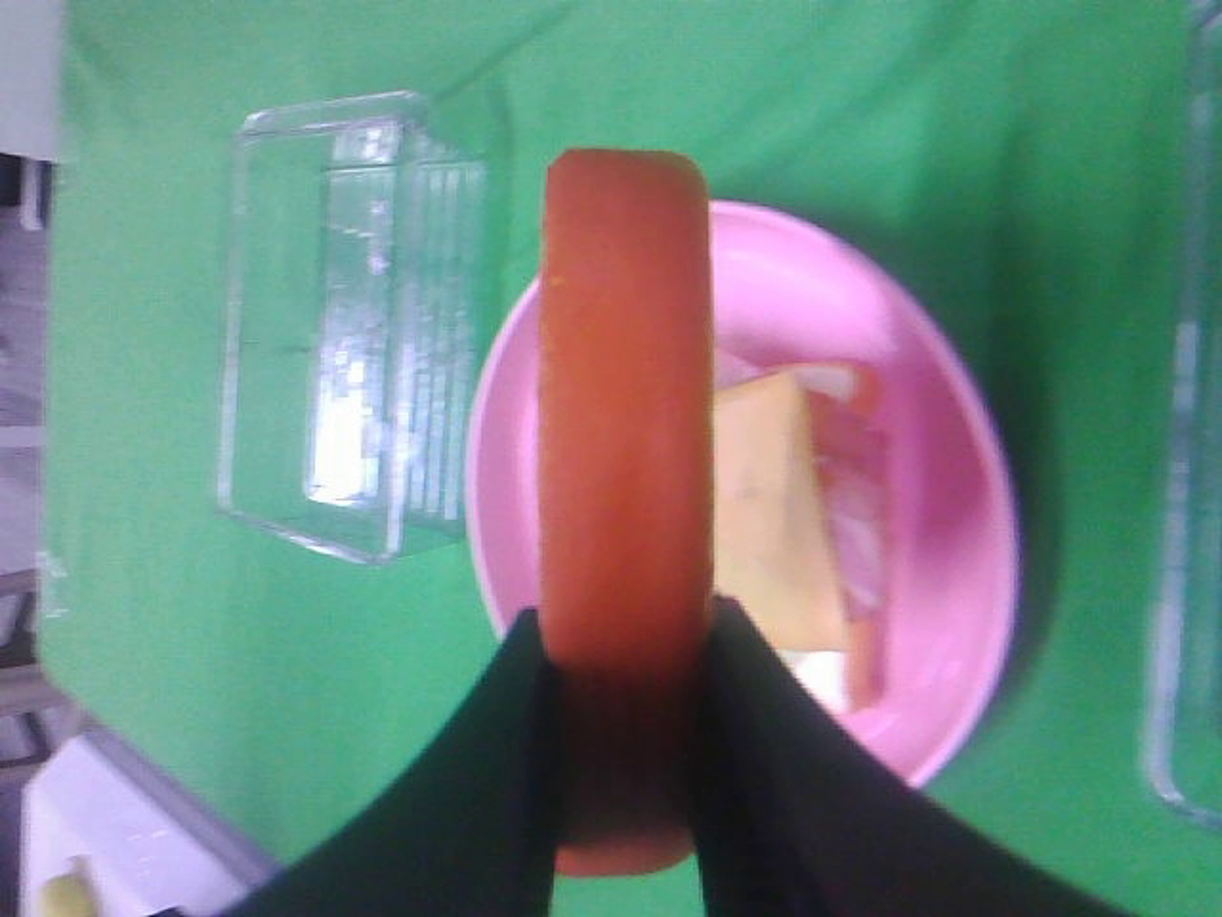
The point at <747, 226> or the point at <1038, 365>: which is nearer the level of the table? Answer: the point at <1038, 365>
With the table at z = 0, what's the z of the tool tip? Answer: 0.202 m
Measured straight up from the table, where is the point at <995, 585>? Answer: 0.029 m
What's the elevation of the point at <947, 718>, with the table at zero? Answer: 0.028 m
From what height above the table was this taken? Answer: 0.297 m
